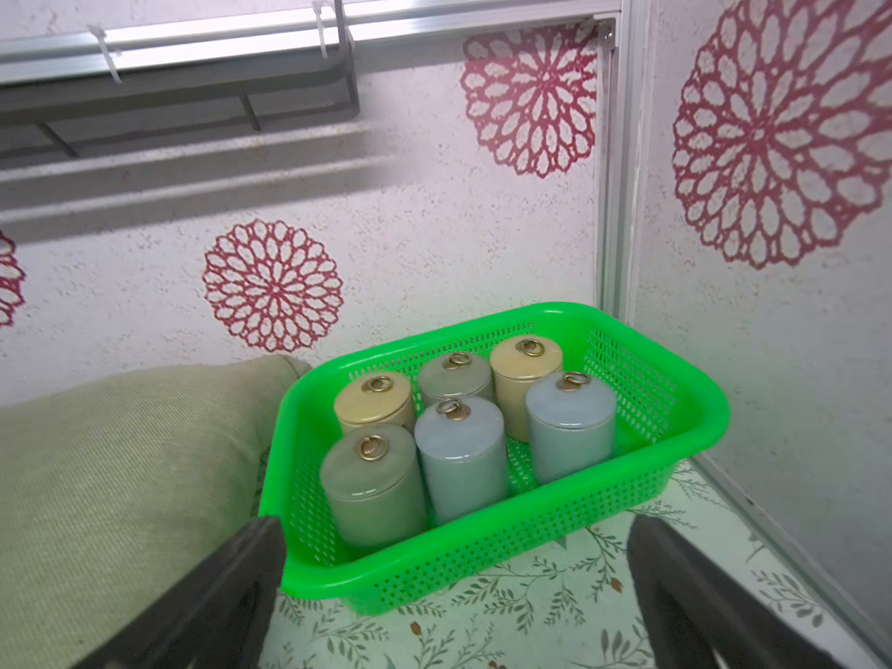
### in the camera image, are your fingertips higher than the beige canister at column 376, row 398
no

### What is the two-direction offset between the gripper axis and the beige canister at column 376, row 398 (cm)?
8.3 left, 14.1 down

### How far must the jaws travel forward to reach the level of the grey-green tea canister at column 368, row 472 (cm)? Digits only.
15.3

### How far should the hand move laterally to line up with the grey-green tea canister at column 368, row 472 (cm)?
7.0 left

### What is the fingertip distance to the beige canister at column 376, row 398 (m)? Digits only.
0.296

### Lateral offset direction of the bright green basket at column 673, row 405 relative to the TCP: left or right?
right

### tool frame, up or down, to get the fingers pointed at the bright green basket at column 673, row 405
down

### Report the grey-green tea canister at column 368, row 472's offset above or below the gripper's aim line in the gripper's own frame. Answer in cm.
13.8 down

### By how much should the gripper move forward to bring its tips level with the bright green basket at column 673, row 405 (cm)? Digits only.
22.3

